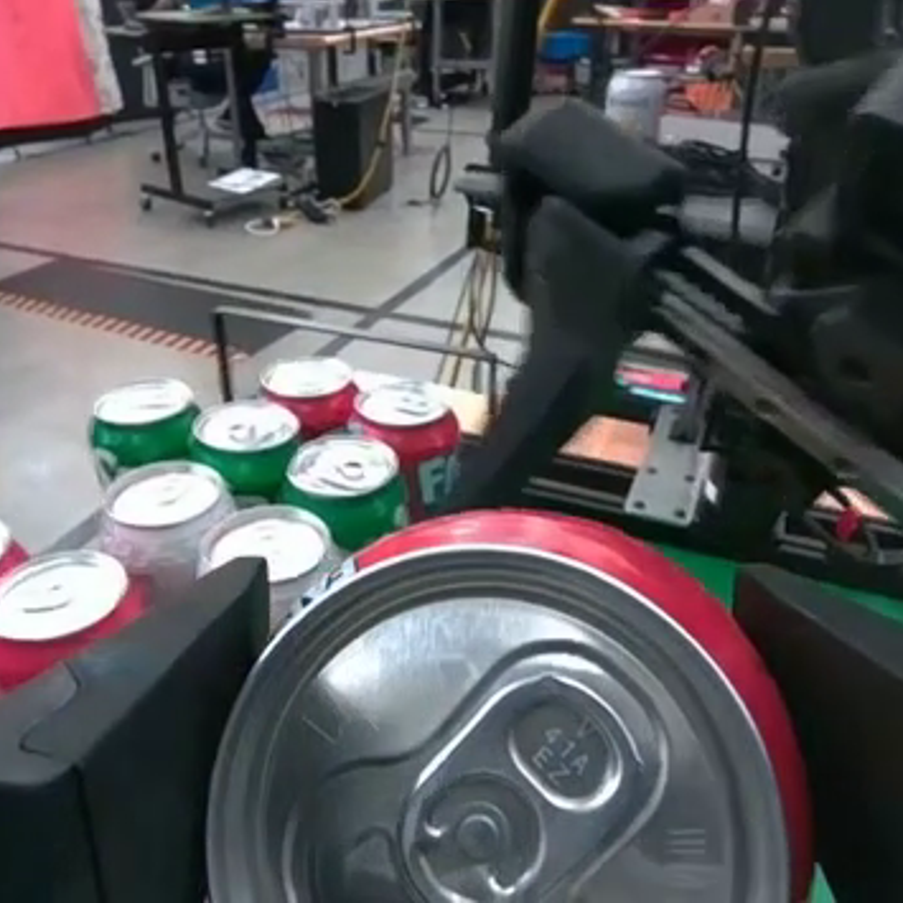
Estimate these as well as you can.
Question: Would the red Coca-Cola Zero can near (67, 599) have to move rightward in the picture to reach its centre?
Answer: yes

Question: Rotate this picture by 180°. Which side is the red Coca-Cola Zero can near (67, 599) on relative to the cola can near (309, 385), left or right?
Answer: right

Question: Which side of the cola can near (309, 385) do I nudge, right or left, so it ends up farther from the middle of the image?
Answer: right

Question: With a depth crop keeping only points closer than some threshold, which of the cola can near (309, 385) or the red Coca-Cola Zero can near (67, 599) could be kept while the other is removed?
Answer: the red Coca-Cola Zero can

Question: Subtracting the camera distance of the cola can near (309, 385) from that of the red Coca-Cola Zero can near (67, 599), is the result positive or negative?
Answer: negative

